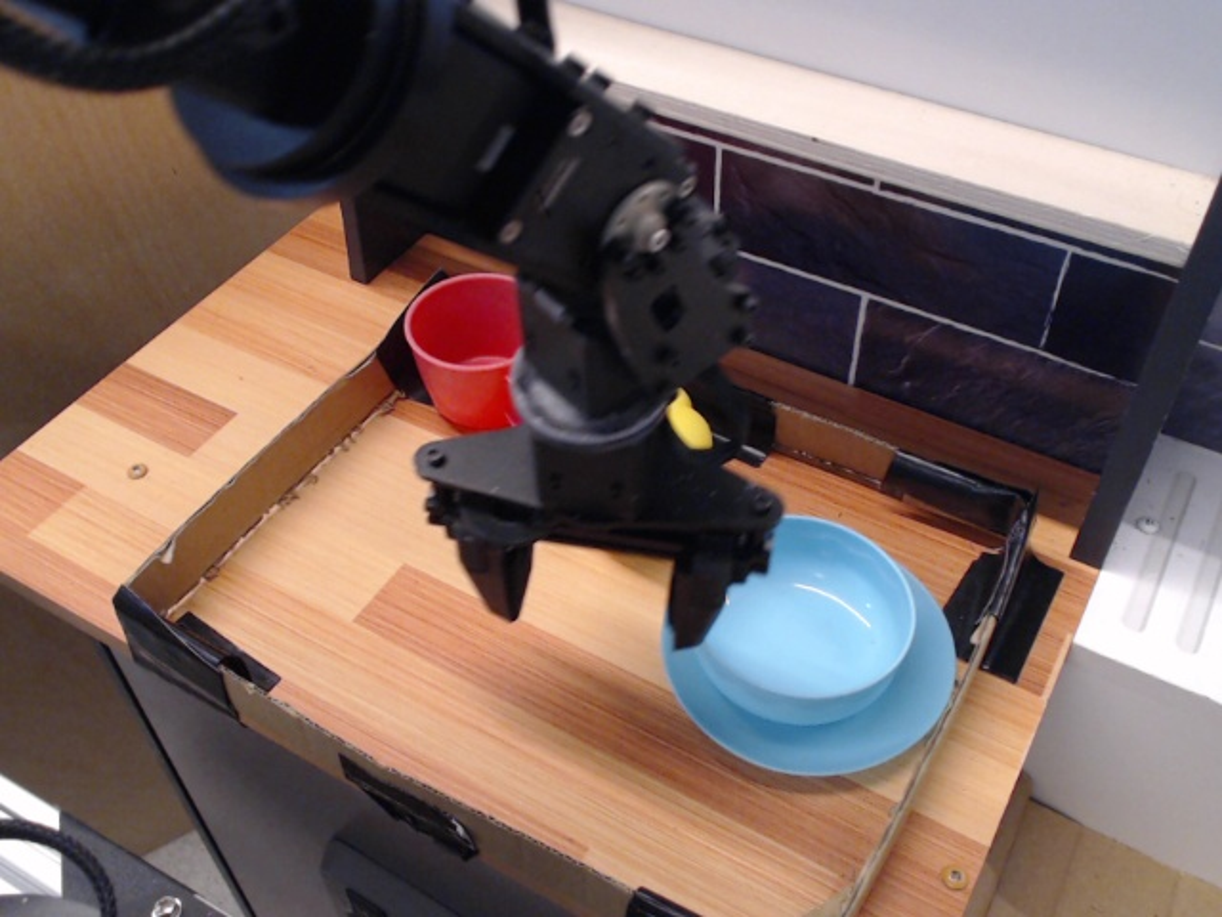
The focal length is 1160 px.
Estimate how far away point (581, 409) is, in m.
0.273
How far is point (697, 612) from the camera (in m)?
0.338
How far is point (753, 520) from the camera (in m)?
0.313
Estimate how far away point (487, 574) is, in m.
0.344
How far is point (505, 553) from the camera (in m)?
0.341
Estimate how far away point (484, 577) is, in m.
0.347
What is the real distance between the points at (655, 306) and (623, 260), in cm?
3.6
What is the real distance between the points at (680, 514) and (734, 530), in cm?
1.5
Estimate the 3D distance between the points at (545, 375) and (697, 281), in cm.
5.0
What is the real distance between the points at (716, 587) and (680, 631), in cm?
3.2
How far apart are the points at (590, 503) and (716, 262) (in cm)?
7.8
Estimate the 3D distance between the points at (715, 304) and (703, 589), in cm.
9.9
